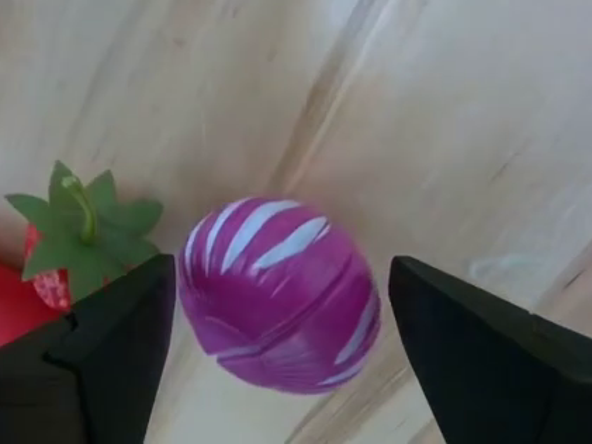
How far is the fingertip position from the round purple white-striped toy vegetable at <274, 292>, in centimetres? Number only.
0.6
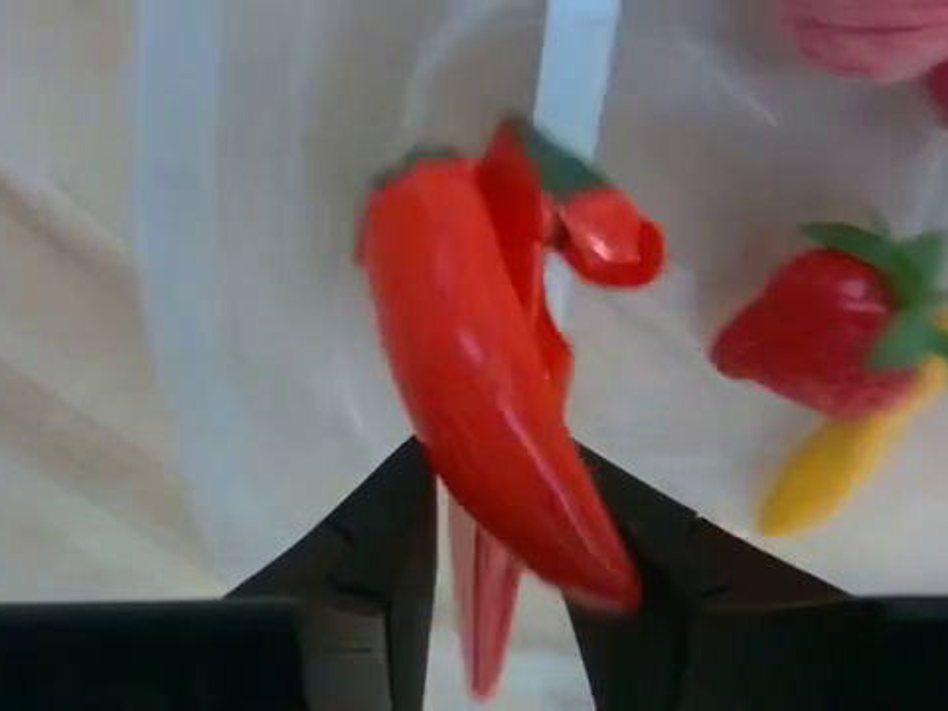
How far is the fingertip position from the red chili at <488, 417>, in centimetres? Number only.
3.5
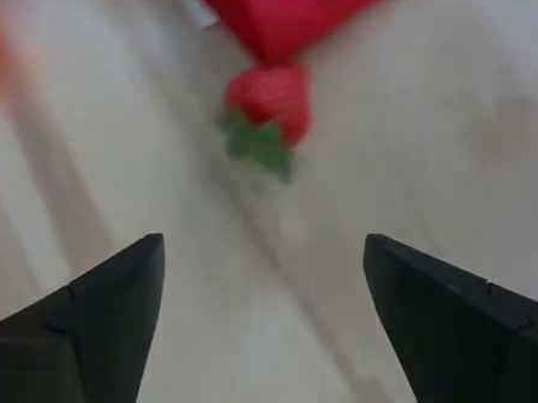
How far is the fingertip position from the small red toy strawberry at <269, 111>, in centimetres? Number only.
5.4
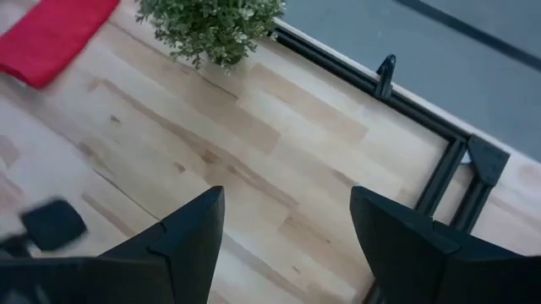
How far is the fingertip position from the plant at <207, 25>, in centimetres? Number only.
29.8
